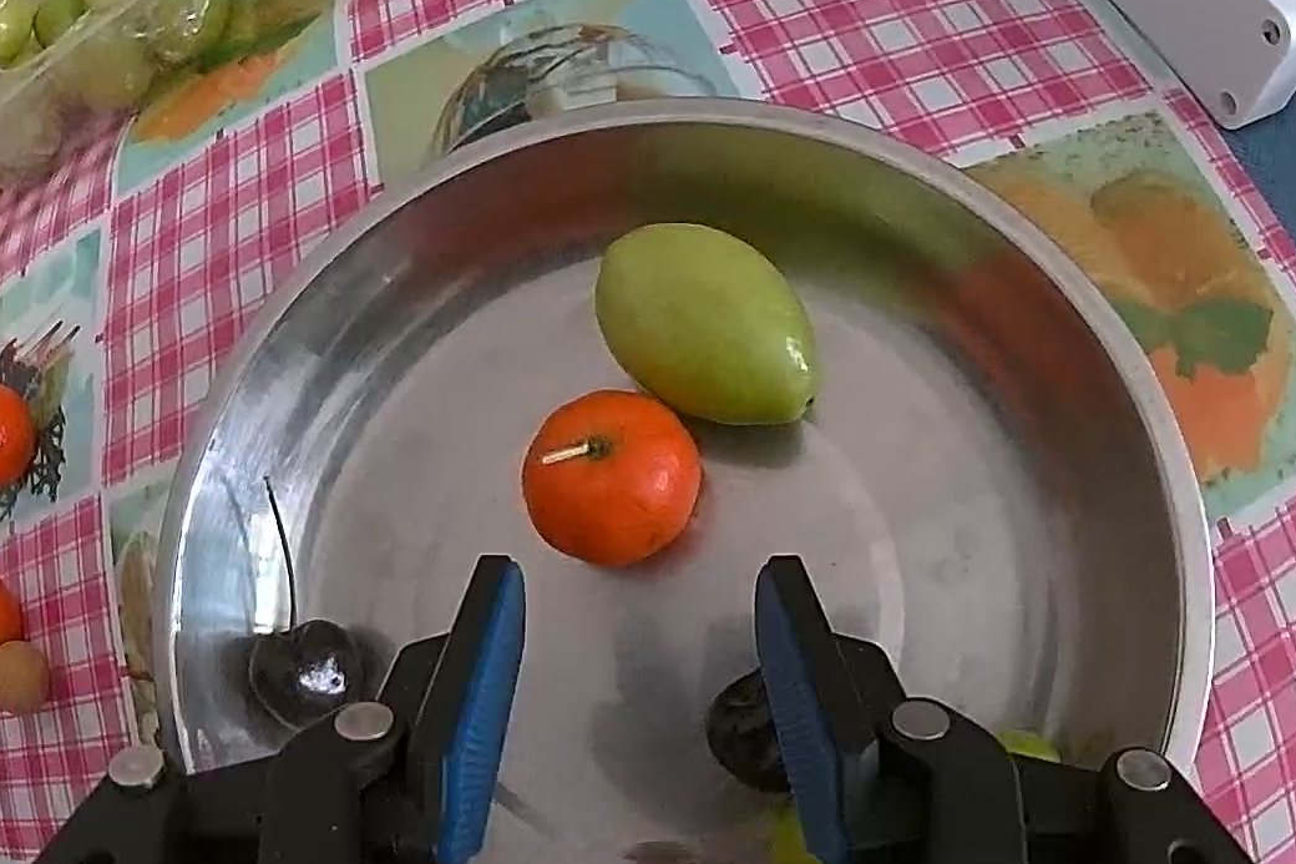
Can the hand, opened 3 centimeters, get around the green mango located at [702, 321]?
(A) Yes
(B) No
(B)
Can you tell how far the green mango located at [702, 321] is from the camera?
(A) 9.1 centimeters
(B) 15.3 centimeters
(B)
